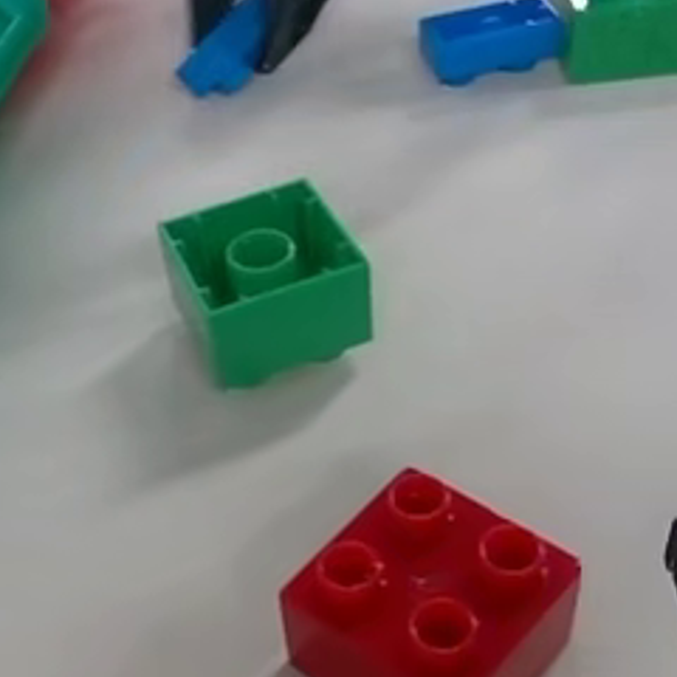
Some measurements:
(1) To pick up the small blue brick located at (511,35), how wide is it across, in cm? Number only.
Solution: 1.7
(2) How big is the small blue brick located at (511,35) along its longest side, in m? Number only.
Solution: 0.034
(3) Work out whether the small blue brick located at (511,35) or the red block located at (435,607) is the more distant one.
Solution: small blue brick
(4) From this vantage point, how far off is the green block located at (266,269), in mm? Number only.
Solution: 206
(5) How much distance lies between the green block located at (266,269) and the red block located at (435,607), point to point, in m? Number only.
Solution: 0.079
